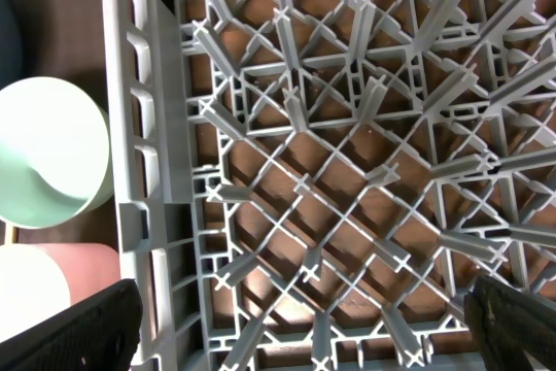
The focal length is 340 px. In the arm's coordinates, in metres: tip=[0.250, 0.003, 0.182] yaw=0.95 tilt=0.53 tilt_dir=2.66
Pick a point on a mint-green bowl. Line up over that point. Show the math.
Mint-green bowl: pixel (40, 155)
Spot straight below the gripper: (316, 247)
Gap right in the image ≈ -0.251 m
Gap up in the image ≈ 0.078 m
Image right, in the arm's axes = (cos(yaw), sin(yaw)) = (cos(0.95), sin(0.95)) = (0.582, 0.813)
Image up, in the arm's axes = (-sin(yaw), cos(yaw)) = (-0.813, 0.582)
Move = gap right × image right + gap up × image up = -0.251 × (0.582, 0.813) + 0.078 × (-0.813, 0.582) = (-0.209, -0.159) m
Goal = tip + move = (0.250, 0.003) + (-0.209, -0.159) = (0.041, -0.156) m
Length of the move = √((-0.209)² + (-0.159)²) = 0.263 m
Lined up before moving (within 0.02 m)? 0.263 ≥ 0.02, so no
